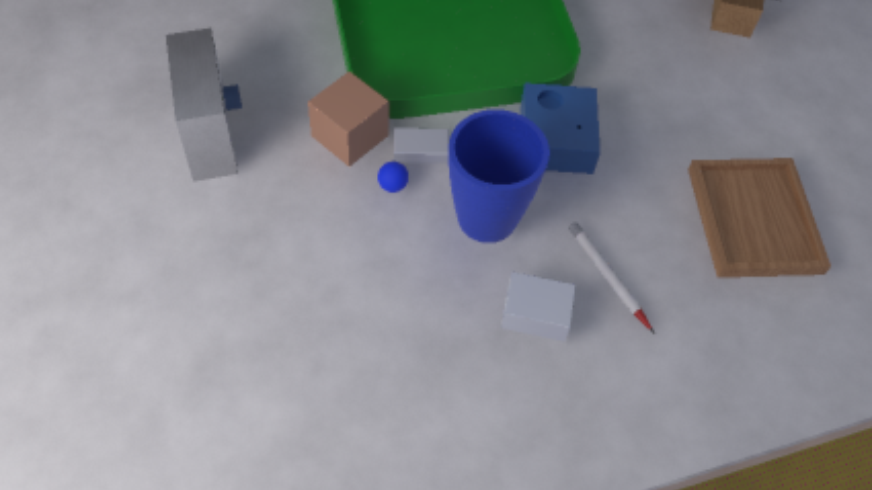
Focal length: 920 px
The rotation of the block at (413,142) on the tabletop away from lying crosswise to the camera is 0°.
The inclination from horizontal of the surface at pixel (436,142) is 1°.
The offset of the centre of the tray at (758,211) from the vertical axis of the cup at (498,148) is 24 centimeters.
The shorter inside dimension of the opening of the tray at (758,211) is 8 centimeters.
